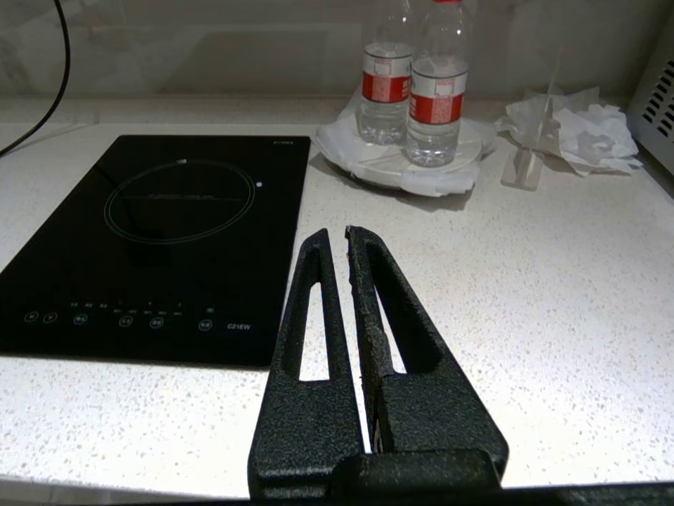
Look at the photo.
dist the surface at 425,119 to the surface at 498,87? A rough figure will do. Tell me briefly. The distance is about 25 cm.
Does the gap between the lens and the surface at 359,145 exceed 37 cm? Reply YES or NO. YES
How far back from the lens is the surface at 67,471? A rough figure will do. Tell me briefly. It's roughly 31 cm from the lens.
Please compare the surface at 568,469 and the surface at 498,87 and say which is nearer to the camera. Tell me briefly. The surface at 568,469 is closest.
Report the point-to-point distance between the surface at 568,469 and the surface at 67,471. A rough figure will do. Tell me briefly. Somewhere around 35 cm.
